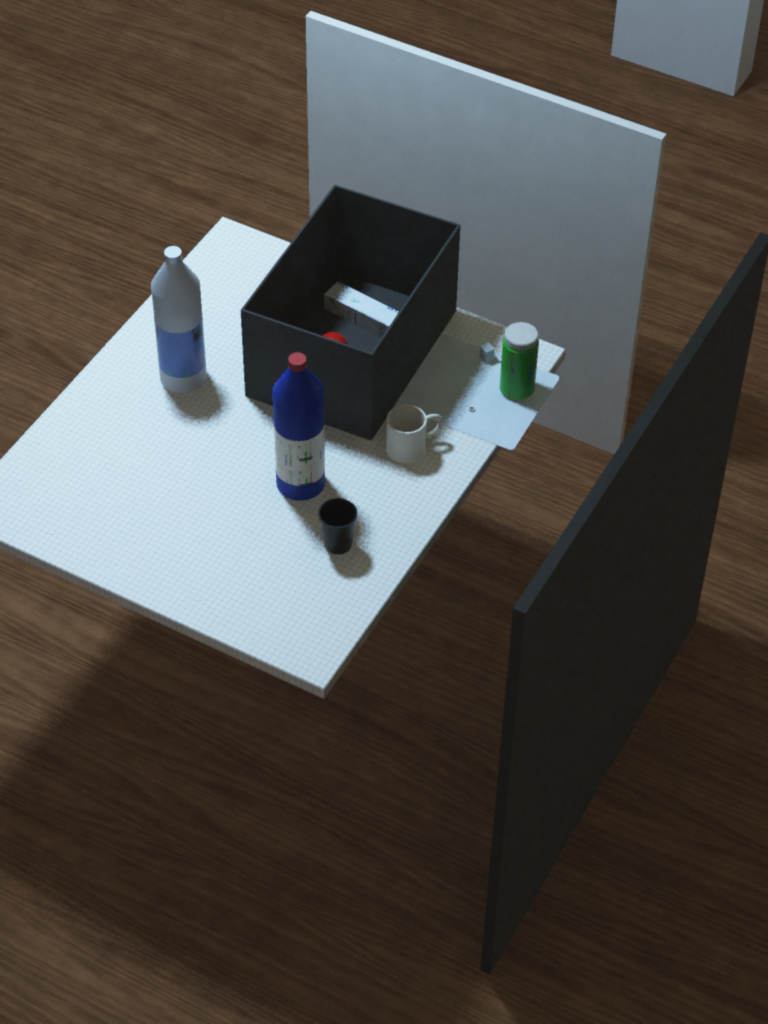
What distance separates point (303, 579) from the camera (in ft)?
12.04

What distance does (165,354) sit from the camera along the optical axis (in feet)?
12.78

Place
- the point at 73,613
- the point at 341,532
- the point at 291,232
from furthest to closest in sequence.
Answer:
the point at 291,232
the point at 73,613
the point at 341,532

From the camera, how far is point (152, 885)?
399.6 centimetres

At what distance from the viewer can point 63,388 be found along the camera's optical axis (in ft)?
15.90

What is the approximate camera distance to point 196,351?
3.90 m

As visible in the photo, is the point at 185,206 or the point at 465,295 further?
the point at 185,206

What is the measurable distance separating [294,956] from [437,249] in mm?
1338

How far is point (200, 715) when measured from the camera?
425.3 cm

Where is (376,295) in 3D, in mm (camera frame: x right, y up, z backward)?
(-15, 420, -4134)

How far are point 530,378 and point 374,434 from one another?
0.31 metres

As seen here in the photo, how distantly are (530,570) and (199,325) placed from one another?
3.355 feet

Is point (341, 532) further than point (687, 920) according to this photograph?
No

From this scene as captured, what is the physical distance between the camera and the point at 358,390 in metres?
3.80

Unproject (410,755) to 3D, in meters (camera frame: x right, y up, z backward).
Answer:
(0.052, -0.479, -4.196)

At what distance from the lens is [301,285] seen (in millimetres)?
4023

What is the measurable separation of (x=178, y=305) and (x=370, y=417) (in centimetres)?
39.7
